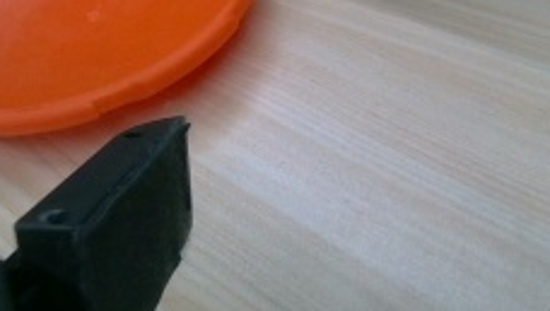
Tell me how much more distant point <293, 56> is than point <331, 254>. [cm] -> 4.8
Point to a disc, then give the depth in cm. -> <66, 6>, 23.5 cm
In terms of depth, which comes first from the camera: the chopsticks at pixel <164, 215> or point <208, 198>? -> Not in the image.
